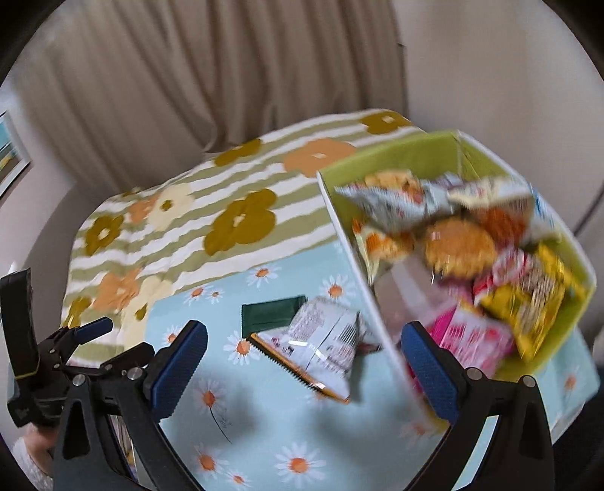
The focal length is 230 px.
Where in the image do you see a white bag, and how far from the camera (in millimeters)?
(325, 348), 187 millimeters

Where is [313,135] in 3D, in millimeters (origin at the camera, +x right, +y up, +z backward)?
(45, 502, -860)

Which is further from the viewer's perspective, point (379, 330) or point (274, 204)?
point (274, 204)

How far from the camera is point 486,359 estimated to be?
12.7cm

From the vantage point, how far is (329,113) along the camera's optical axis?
105.4cm

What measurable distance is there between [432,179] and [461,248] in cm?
15.6

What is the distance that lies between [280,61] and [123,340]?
1.276m

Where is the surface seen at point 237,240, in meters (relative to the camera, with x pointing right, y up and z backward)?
(-0.177, 0.050, -0.623)

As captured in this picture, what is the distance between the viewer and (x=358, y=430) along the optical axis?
0.188 meters

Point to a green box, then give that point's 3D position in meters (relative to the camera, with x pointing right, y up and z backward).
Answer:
(427, 158), at (0.173, 0.138, -0.267)

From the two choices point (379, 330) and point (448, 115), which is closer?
point (379, 330)

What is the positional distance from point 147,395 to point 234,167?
936 millimetres

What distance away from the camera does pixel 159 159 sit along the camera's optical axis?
100.9 cm

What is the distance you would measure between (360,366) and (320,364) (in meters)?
0.071

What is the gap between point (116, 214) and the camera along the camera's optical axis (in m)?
0.880

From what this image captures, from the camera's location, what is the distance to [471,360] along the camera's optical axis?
5.22 inches

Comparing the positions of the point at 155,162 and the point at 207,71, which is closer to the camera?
the point at 207,71

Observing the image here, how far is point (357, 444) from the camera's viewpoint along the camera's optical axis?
0.588 ft

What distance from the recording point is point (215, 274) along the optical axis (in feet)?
1.861
